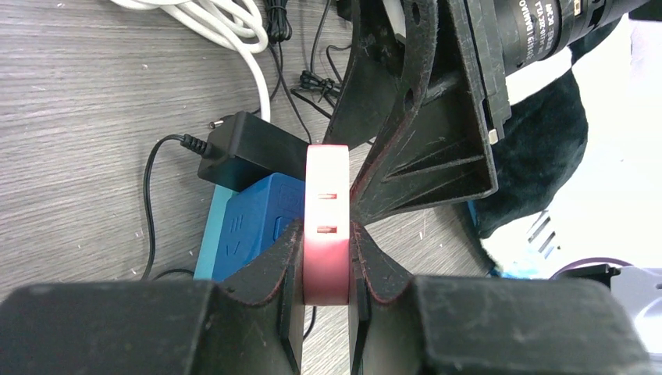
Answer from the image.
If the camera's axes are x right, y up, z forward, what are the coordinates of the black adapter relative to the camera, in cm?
(-4.0, 2.1, 18.3)
